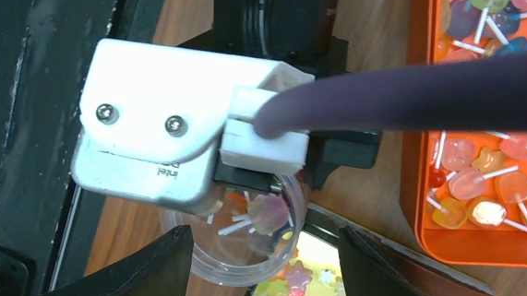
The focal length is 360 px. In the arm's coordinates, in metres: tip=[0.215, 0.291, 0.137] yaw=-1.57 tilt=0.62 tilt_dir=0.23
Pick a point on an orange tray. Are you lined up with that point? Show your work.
Orange tray: pixel (469, 245)
Where the gripper would land, going straight down: (280, 194)
Gap right in the image ≈ 0.117 m
Gap up in the image ≈ -0.039 m
Image right, in the arm's axes = (cos(yaw), sin(yaw)) = (cos(-1.57), sin(-1.57)) = (0.001, -1.000)
Image up, in the arm's axes = (-sin(yaw), cos(yaw)) = (1.000, 0.001)
Move = gap right × image right + gap up × image up = 0.117 × (0.001, -1.000) + (-0.039) × (1.000, 0.001) = (-0.039, -0.117) m
Goal = tip + move = (0.215, 0.291) + (-0.039, -0.117) = (0.176, 0.174) m
Distance to move = √((-0.039)² + (-0.117)²) = 0.123 m
Lined up (within 0.02 m)? 0.123 ≥ 0.02, so no
